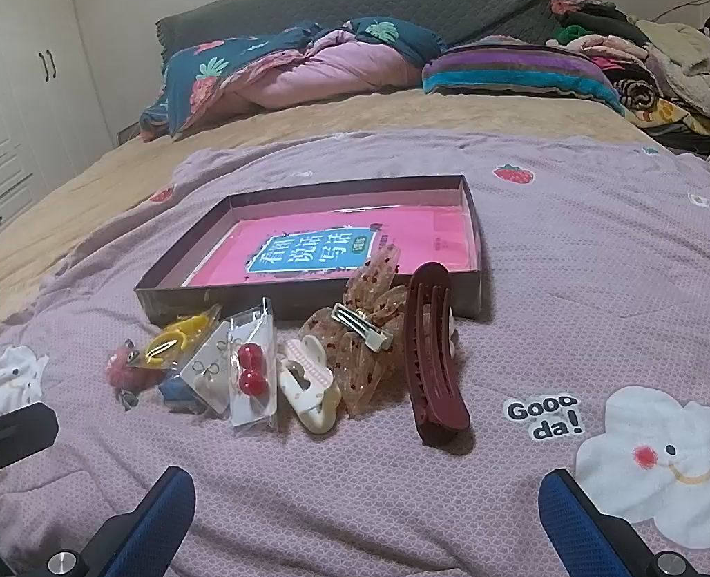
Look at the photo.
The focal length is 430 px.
the surface at 277,11 depth (millimetres) = 1875
the surface at 602,506 camera distance (millimetres) = 176
distant one of the surface at 670,235, the surface at 255,45 = surface at 255,45
depth at the surface at 124,485 (millimetres) = 225
